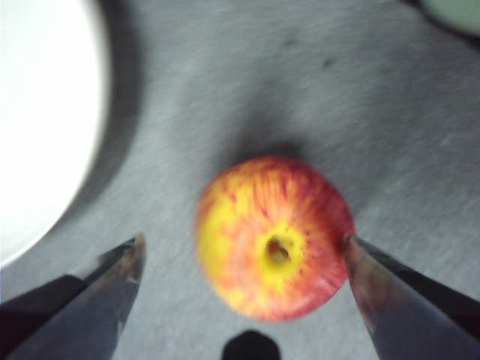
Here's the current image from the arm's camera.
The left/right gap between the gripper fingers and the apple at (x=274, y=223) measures 1 cm to the right.
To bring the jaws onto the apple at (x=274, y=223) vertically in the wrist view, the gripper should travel 1 cm up.
